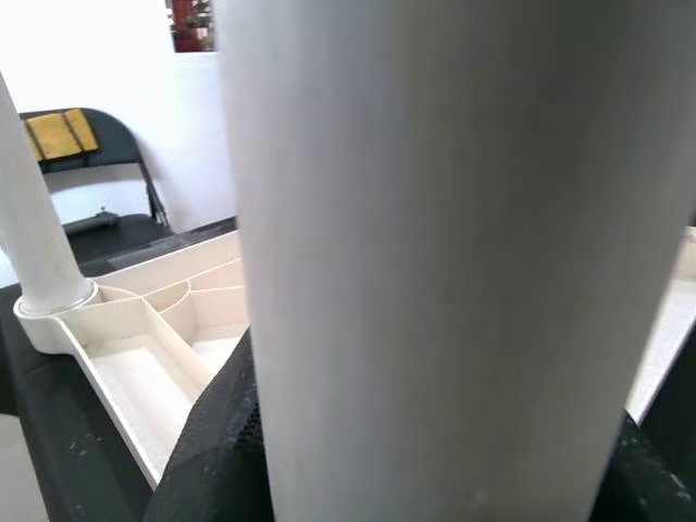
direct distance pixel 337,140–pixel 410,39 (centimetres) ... 1.1
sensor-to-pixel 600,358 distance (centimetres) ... 5.3
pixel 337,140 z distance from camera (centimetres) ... 4.4
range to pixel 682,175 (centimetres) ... 4.6
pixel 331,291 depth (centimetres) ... 4.9
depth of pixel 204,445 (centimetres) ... 6.1
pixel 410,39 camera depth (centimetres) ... 4.0
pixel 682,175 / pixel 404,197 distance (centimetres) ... 3.0
